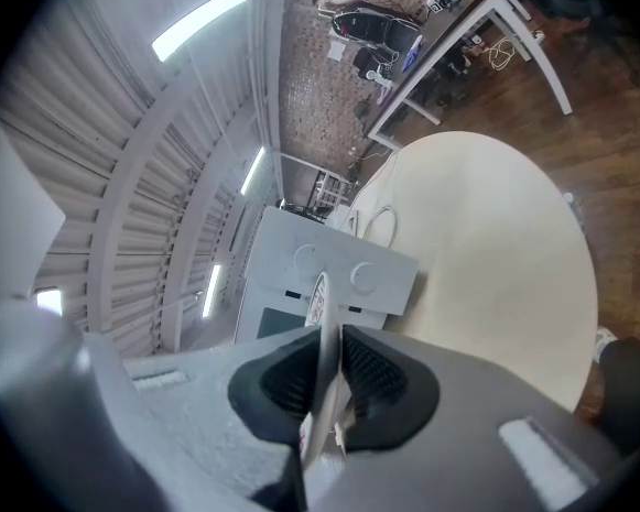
(1) What's the length of the vector from the spot at (238, 235) to the microwave at (333, 271)? I need it in feet. No need to be exact. Return JSON.
Solution: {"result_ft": 16}
(2) What's the distance from my viewpoint to the spot at (235, 129)? I need it in feet. No need to be exact. Return JSON.
Solution: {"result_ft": 8}
(3) The spot at (183, 247) is how far from the camera? I need it in feet. No need to be exact. Return JSON.
Solution: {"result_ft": 8}
(4) Am I right that the microwave at (333, 271) is closer to the camera than the spot at (240, 134), or not? Return JSON.
Solution: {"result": true}
(5) Let me know how far beyond the spot at (480, 320) the spot at (209, 241) sits along the viewing direction. I need it in feet. No need to be exact. Return JSON.
Solution: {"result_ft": 11}
(6) How far away does the spot at (238, 235) sit from the point where this was shot? I need it in feet. No need to be exact. Return JSON.
Solution: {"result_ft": 15}
(7) Looking at this photo, what's the depth of the spot at (199, 184)? I need it in feet. No need to be exact. Return JSON.
Solution: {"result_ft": 8}
